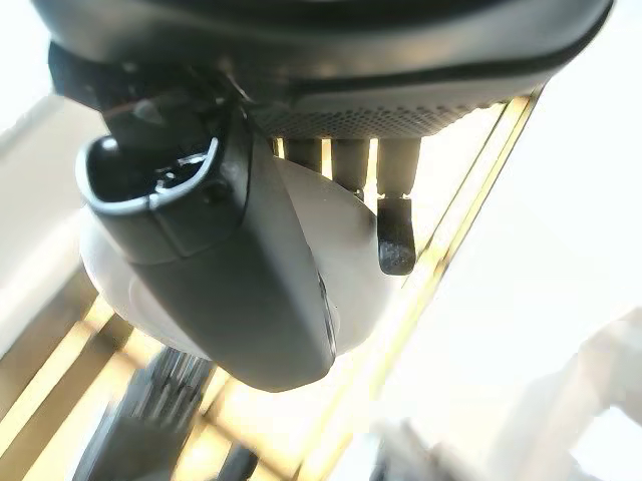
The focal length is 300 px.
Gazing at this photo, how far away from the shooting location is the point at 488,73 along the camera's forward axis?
2.02 inches

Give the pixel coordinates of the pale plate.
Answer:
(351, 271)

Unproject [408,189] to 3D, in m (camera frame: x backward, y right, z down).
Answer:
(-0.120, 0.035, -0.024)

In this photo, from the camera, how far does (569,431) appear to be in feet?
0.583

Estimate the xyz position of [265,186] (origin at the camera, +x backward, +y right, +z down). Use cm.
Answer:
(-6.3, -1.1, -1.3)

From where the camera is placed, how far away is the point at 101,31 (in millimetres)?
41

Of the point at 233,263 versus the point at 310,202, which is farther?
the point at 310,202

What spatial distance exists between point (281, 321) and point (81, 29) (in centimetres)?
6.4

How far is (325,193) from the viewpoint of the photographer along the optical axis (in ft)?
0.361

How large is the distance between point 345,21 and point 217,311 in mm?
58

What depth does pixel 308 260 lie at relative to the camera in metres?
0.086

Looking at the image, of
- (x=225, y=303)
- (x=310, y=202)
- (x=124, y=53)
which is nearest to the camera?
(x=124, y=53)

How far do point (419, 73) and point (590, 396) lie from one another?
223mm

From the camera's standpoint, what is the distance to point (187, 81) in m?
0.048

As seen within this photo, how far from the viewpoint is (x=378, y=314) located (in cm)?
13.2

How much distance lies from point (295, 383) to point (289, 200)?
58mm

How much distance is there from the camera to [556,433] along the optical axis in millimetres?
184

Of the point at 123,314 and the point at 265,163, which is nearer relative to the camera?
the point at 265,163
